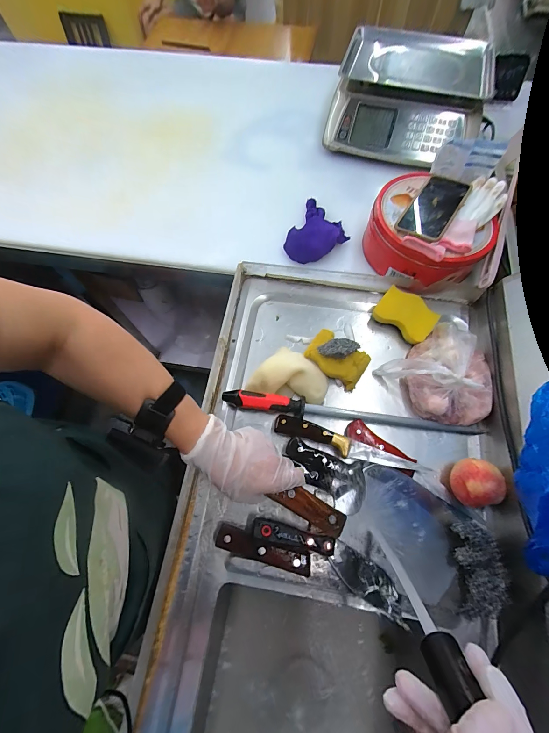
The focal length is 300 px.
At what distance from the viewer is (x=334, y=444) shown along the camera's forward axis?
1.569 ft

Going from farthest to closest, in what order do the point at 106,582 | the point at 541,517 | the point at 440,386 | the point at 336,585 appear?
1. the point at 440,386
2. the point at 336,585
3. the point at 541,517
4. the point at 106,582

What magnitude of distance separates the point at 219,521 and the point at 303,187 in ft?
2.59

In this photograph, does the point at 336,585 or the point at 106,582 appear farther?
the point at 336,585

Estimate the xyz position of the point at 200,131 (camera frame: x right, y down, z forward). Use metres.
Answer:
(-0.186, -0.594, 0.765)

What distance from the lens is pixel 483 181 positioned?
1.849ft

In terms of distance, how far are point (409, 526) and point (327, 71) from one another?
3.645 ft

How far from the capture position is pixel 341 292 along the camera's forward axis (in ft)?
1.98

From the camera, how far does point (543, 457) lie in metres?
0.35

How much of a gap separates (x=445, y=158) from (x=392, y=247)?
8.38 inches

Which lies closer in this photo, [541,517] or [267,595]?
[541,517]

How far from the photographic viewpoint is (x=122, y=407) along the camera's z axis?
0.33m

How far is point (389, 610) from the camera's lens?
15.98 inches

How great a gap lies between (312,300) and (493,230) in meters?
0.35

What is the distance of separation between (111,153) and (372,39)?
782 mm

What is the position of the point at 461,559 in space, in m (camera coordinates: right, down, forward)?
(0.254, 0.262, 0.411)

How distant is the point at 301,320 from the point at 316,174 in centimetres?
44.6

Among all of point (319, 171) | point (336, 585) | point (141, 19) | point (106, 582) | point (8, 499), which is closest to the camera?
point (8, 499)

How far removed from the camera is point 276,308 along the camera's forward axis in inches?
23.91

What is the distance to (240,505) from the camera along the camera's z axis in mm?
479

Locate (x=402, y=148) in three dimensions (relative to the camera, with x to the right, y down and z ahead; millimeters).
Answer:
(297, -505, 701)

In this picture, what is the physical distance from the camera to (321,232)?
0.58 m

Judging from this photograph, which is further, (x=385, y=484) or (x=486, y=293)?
(x=486, y=293)
